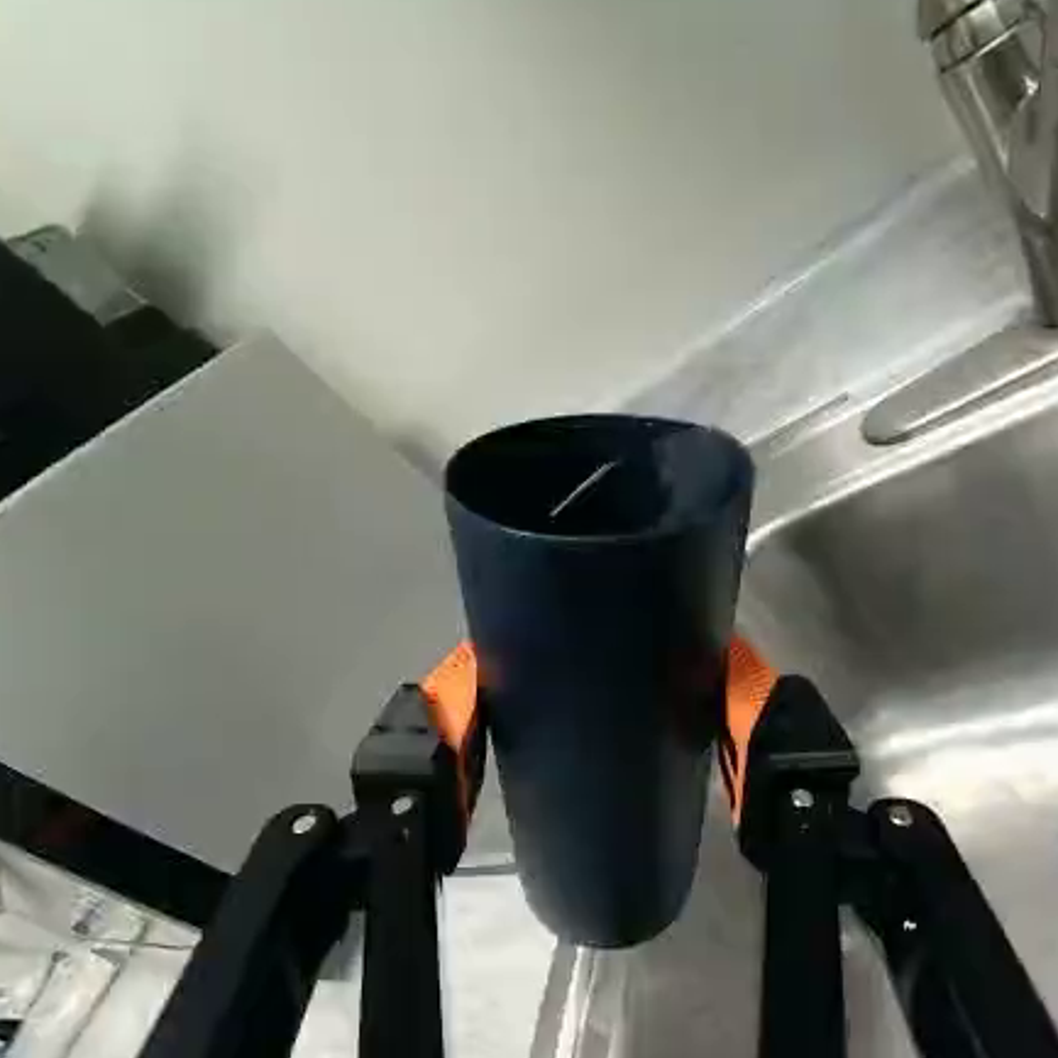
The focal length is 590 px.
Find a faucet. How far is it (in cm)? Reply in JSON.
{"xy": [1044, 169], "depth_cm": 25.4}
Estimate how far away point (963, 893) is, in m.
0.104
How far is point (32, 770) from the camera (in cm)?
28.2
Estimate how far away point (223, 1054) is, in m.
0.083
